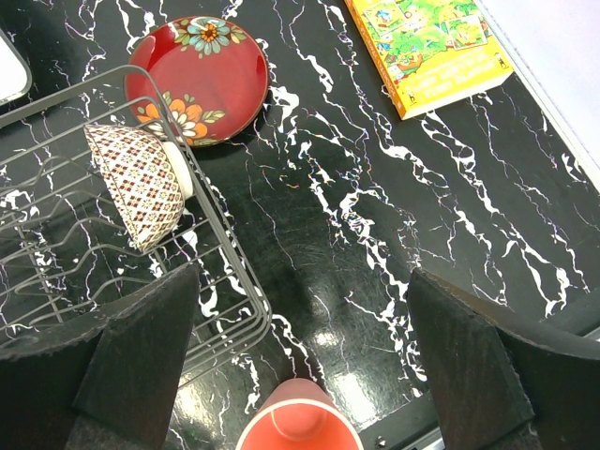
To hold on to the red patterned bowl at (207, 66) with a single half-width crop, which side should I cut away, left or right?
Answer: right
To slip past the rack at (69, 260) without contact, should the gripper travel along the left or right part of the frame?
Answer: right
